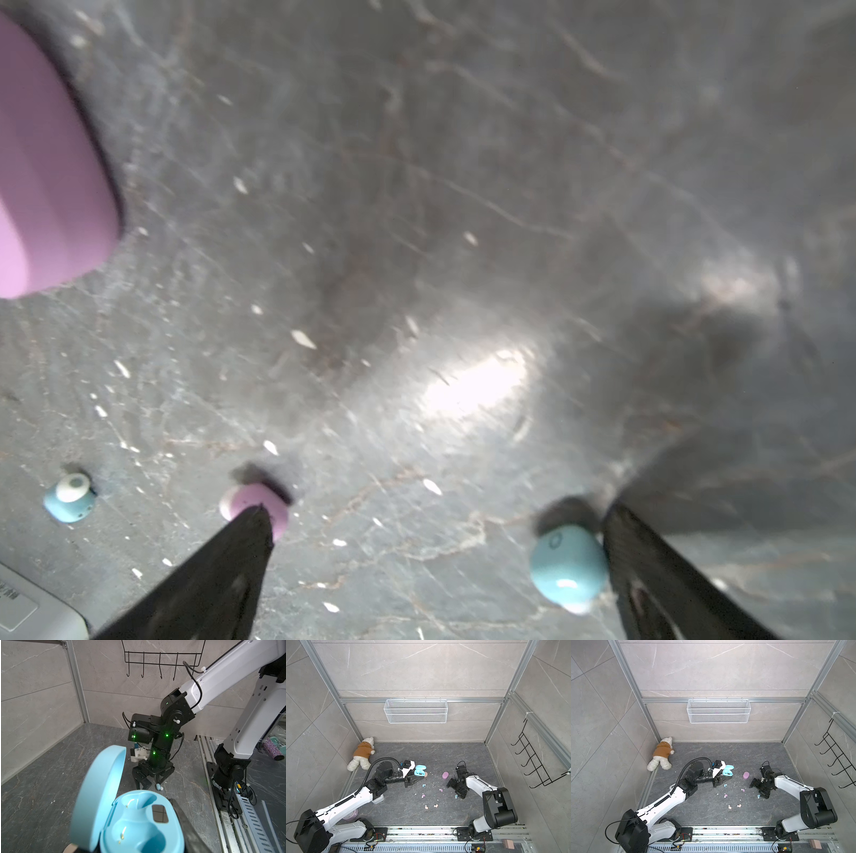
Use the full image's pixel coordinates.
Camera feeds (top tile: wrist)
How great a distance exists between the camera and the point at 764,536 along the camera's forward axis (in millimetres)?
82

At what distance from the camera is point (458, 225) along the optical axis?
7.2 centimetres

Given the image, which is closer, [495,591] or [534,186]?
[534,186]

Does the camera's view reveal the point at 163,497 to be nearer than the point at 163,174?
No

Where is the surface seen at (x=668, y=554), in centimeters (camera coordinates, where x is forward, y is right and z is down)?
(7.3, 5.1, 4.6)

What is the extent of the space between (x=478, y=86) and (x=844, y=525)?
0.114 meters

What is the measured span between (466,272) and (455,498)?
0.069 metres

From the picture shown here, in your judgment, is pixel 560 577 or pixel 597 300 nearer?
pixel 597 300

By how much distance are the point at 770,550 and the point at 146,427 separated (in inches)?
8.10

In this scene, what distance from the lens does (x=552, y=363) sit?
8.0 centimetres

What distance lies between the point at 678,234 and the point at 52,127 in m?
0.130

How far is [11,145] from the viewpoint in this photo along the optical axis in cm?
7.5

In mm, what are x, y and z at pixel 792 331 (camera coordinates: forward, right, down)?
(62, 65, 2)

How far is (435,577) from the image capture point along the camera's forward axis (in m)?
0.133

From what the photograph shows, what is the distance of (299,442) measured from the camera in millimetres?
121

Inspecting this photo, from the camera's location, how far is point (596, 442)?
0.085m

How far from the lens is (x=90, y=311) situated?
125mm
